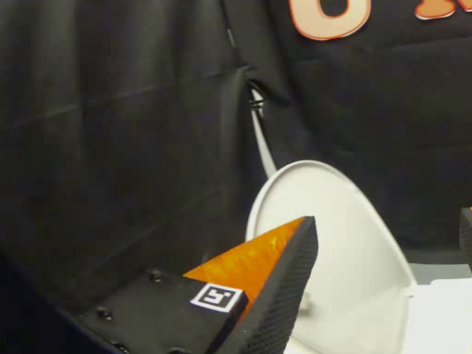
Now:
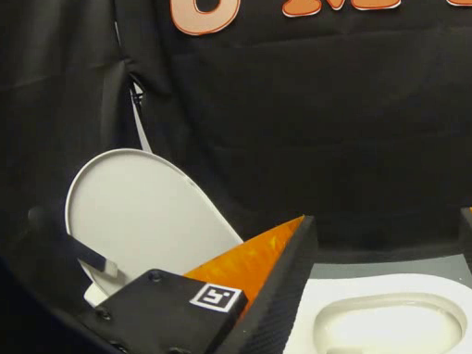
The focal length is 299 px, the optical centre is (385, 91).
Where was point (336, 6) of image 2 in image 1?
[469, 7]
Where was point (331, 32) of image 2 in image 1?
[465, 34]
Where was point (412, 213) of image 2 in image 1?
out of view
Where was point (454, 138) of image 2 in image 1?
out of view
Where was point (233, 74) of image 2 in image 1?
[366, 78]
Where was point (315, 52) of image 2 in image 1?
[452, 54]
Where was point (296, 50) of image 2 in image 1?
[433, 52]
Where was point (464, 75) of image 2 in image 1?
out of view
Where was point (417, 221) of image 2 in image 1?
out of view
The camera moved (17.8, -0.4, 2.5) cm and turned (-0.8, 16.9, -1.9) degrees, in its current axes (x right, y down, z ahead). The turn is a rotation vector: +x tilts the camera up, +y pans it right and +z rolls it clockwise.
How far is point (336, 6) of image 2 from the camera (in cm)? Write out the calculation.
Match in image 1: (469, 7)
Lens distortion: too large to triangulate
Depth ≈ 96.6 cm
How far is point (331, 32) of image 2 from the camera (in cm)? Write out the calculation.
Match in image 1: (465, 34)
Lens distortion: too large to triangulate
Depth ≈ 100.0 cm
